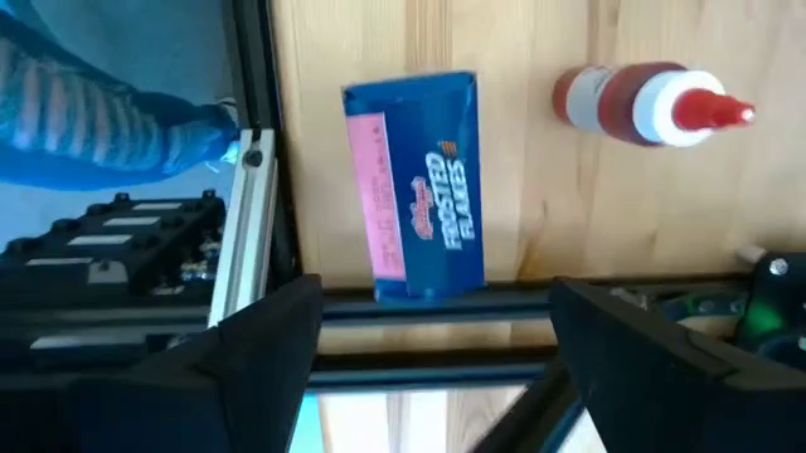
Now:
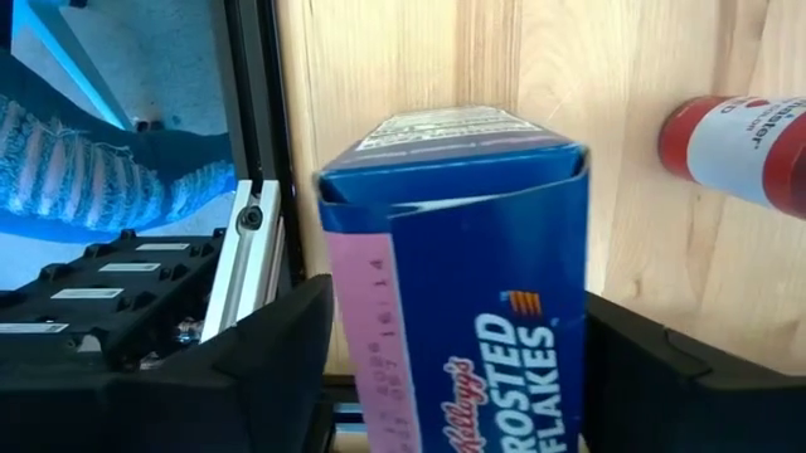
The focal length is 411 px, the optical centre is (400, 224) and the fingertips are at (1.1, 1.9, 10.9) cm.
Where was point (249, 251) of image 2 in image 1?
[254, 184]
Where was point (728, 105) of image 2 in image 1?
[588, 70]
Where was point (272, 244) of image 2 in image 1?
[270, 181]
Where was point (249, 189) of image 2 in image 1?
[251, 136]
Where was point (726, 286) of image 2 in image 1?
[606, 207]
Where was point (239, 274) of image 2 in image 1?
[246, 205]
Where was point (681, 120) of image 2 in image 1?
[564, 82]
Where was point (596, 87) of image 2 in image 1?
[507, 59]
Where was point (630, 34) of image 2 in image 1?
[529, 20]
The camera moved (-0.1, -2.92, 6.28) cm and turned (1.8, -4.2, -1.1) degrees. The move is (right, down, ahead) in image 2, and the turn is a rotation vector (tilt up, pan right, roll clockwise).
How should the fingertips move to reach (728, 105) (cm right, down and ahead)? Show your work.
Match in image 1: (588, 70)
Lens distortion: small
Without the rotation = (588, 70) rotated by (-1.8, 4.2, 1.1) degrees = (626, 83)
Shift in x = 626 - 728 = -102 px
Pixels from centre = 626 - 400 = 226 px
Depth = (focal length × move right - pixels from centre × move ahead) / shift = (411 × (-0.1) - 226 × 6.28) / (-102) = (-41.1 - 1419.28) / (-102) = -1460.38 / (-102) = 14.3 cm
Right of the camera ≈ 11.6 cm
Down from the camera ≈ -4.2 cm
From the fingertips = (right, down, depth) - fingertips = (11.6, -4.2, 14.3) - (1.1, 1.9, 10.9) = (10.5, -6.1, 3.4) cm
Would the fingertips close on that exact spot? no
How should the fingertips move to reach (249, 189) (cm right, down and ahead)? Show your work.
Match in image 1: (251, 136)
Lens distortion: small
Without the rotation = (251, 136) rotated by (-1.8, 4.2, 1.1) degrees = (287, 149)
Shift in y = 149 - 189 = -40 px
Pixels from centre = 149 - 224 = -75 px
Depth = (focal length × move down - pixels from centre × move ahead) / shift = (411 × (-2.92) - (-75) × 6.28) / (-40) = (-1200.12 - (-471)) / (-40) = -729.12 / (-40) = 18.2 cm
Right of the camera = (x - centre x) × depth / focal length = (249 - 400) × 18.2 / 411 = -6.7 cm
Down from the camera = (y - centre y) × depth / focal length = (189 - 224) × 18.2 / 411 = -1.5 cm
From the fingertips = (right, down, depth) - fingertips = (-6.7, -1.5, 18.2) - (1.1, 1.9, 10.9) = (-7.8, -3.4, 7.3) cm
Would the fingertips close on that exact spot? no
